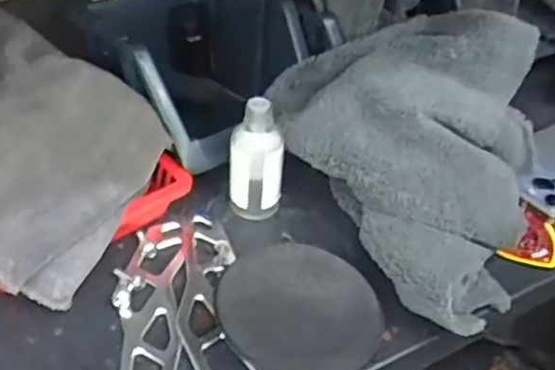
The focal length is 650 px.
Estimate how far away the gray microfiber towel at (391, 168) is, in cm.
44.1
